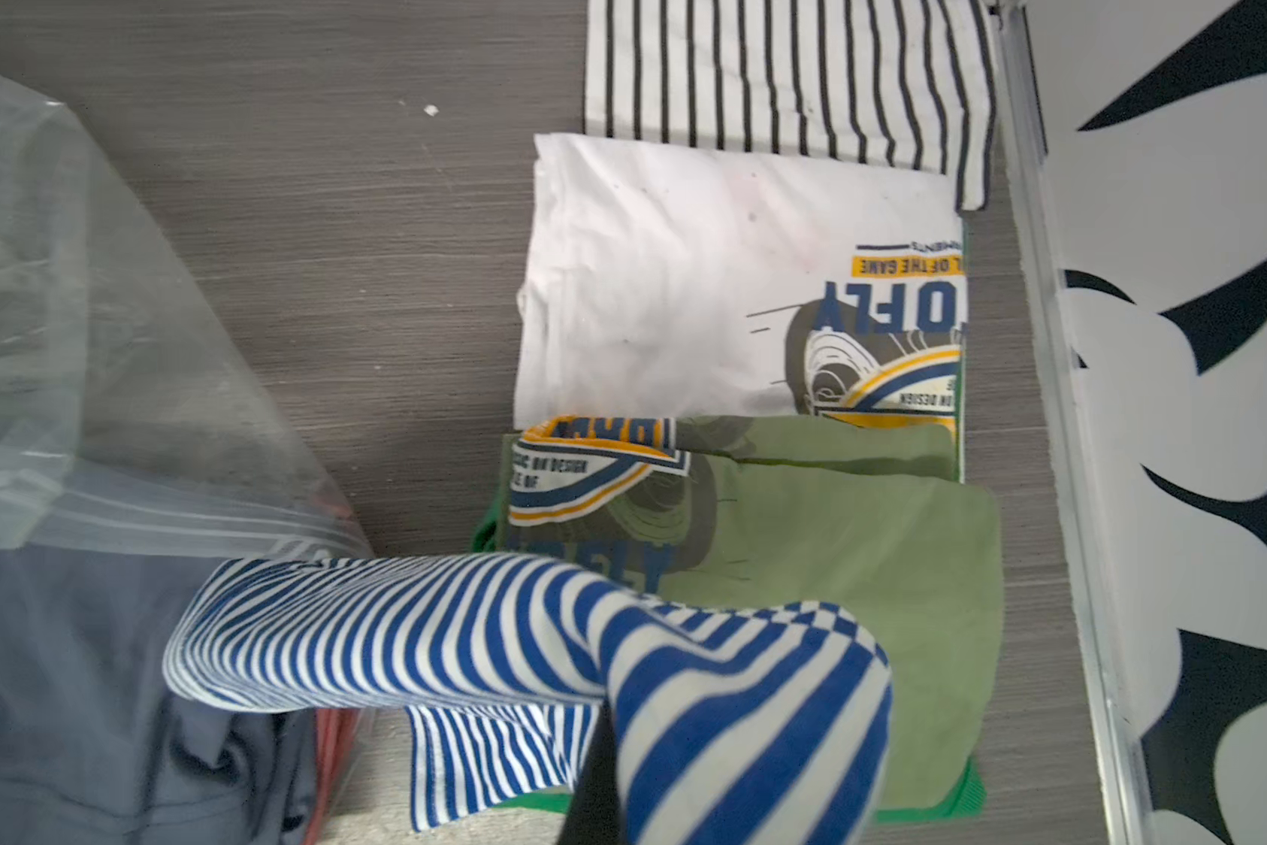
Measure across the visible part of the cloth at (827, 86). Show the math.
True span: about 26.6 cm
Opposite edges: (586, 86), (993, 86)
Span in the image = 993 - 586 = 407 px
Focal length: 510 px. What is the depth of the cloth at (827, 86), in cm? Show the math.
Distance from the camera = focal length * true span / span in the image = 510 * 26.6 / 407 = 33.3 cm
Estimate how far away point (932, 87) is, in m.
0.328
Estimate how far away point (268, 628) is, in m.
0.146
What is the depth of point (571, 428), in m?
0.254
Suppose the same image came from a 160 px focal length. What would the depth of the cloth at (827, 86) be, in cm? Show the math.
Distance from the camera = focal length * true span / span in the image = 160 * 26.6 / 407 = 10.5 cm
